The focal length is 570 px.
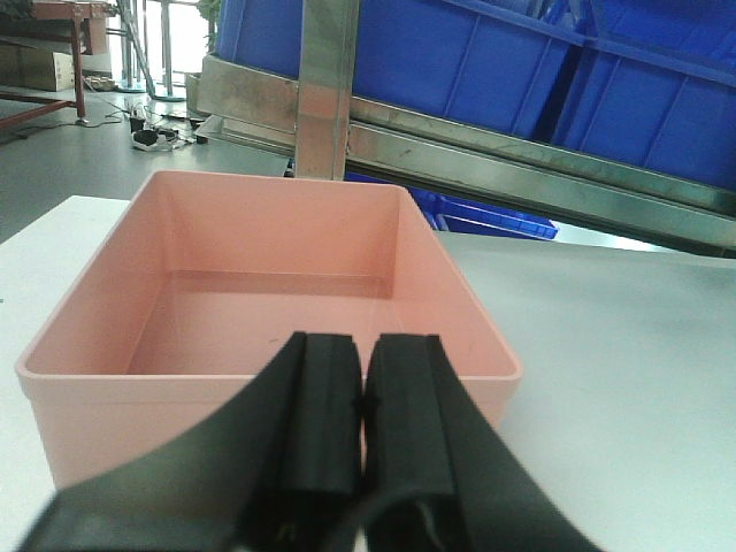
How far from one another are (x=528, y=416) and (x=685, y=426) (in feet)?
0.387

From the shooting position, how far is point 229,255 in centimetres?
53.2

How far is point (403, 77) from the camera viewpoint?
2.476ft

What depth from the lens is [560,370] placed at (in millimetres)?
475

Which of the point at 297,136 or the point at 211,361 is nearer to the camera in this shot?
the point at 211,361

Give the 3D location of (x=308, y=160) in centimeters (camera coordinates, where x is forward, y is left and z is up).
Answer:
(71.5, 5.7, 11.5)

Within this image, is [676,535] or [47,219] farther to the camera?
[47,219]

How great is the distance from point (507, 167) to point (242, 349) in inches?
19.33

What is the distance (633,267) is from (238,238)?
0.482 meters

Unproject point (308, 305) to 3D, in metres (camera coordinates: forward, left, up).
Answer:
(0.486, 0.039, -0.047)

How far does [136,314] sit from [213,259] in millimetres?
124

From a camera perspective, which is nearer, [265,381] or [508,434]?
[265,381]

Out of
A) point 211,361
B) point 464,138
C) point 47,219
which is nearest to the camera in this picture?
point 211,361

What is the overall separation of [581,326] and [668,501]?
8.76 inches

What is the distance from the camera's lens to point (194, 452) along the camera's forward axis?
72mm

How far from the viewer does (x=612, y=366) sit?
490mm

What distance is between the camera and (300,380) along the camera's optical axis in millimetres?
97

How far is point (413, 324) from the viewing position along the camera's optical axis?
1.535 ft

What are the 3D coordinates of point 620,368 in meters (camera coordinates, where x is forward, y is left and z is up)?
(0.489, -0.229, -0.101)

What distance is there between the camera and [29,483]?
1.028 ft

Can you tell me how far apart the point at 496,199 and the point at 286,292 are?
1.346 ft

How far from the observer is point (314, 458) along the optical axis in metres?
0.079

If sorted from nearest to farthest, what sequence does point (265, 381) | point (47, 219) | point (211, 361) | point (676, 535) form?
point (265, 381) → point (676, 535) → point (211, 361) → point (47, 219)
